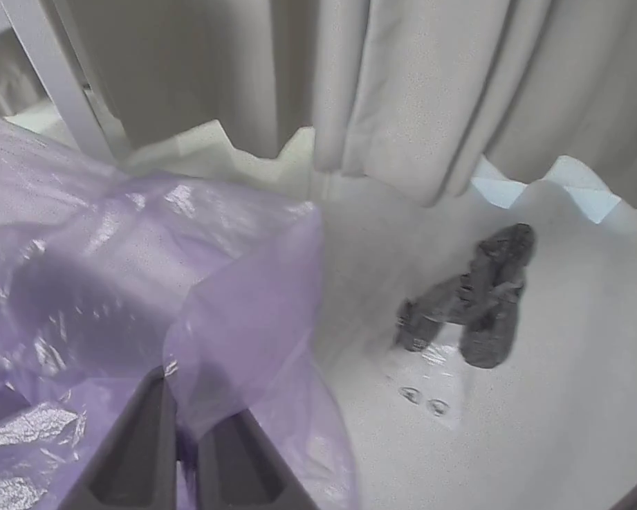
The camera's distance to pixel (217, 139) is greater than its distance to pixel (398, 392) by 14.5 cm.
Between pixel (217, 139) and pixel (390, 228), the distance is 31.0 cm.
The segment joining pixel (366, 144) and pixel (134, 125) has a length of 34.0 cm.
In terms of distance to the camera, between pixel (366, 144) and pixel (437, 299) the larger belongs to pixel (366, 144).
